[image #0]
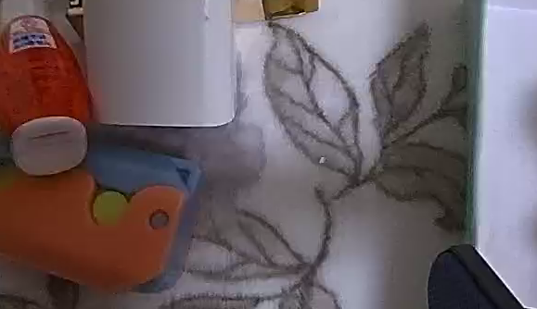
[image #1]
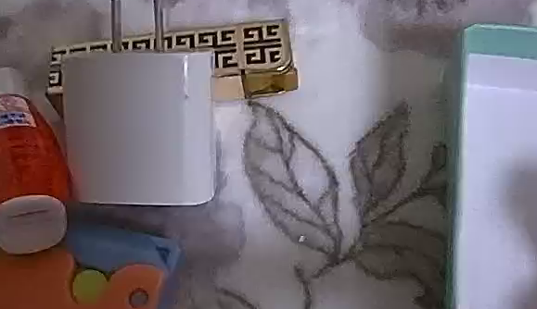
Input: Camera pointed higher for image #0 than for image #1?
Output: no
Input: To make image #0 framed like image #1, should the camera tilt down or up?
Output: up
